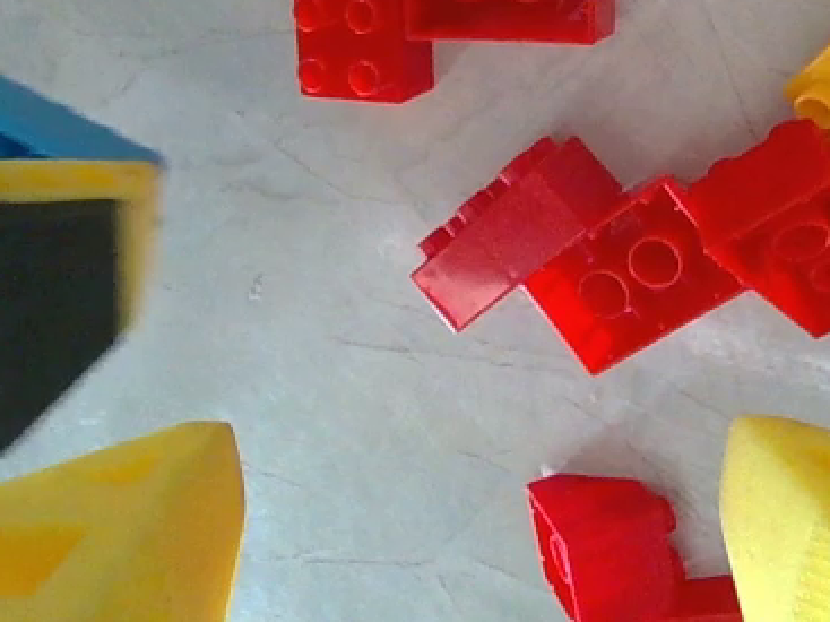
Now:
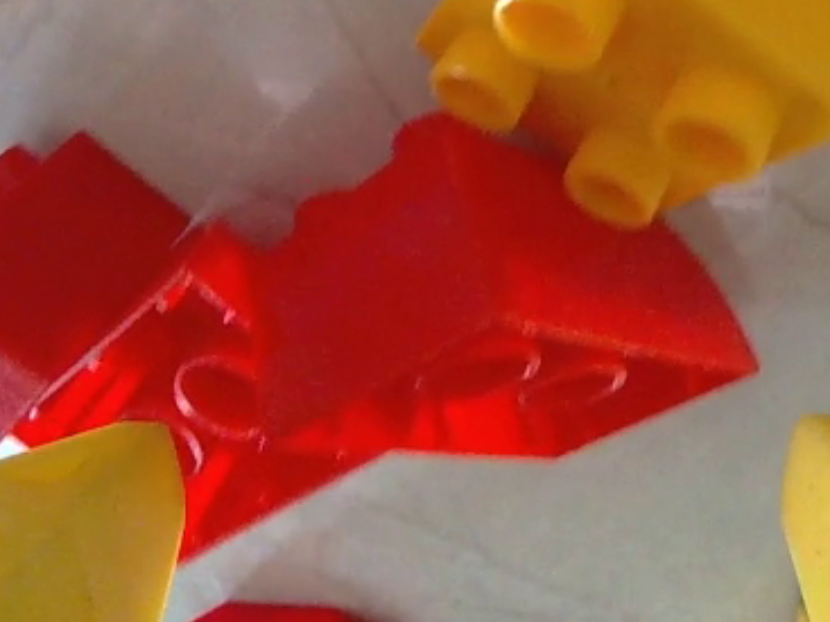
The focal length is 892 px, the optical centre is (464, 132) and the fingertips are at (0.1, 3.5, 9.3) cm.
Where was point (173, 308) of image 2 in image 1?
[648, 203]
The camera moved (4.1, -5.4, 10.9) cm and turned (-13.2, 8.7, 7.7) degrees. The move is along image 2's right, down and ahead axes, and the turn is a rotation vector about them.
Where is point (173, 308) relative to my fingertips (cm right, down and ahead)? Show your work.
Same point in image 1: (648, 203)
Lens distortion: small
Without the rotation = (648, 203) rotated by (13.2, -8.7, -7.7) degrees = (505, -19)
Parallax in x = 505 - 173 = 332 px
Pixels from centre = 505 - 464 = 41 px
Depth = (focal length · move right - pixels from centre · move ahead) / parallax = (892 · 4.1 - 41 · 10.9) / 332 = (3657.2 - 446.9) / 332 = 3210.3 / 332 = 9.7 cm
Right of the camera = (x - centre x) · depth / focal length = (173 - 464) · 9.7 / 892 = -3.2 cm
Down from the camera = (y - centre y) · depth / focal length = (308 - 132) · 9.7 / 892 = 1.9 cm
Offset = (right, down, depth) - fingertips = (-3.2, 1.9, 9.7) - (0.1, 3.5, 9.3) = (-3.3, -1.6, 0.4) cm
Between the fingers? maybe
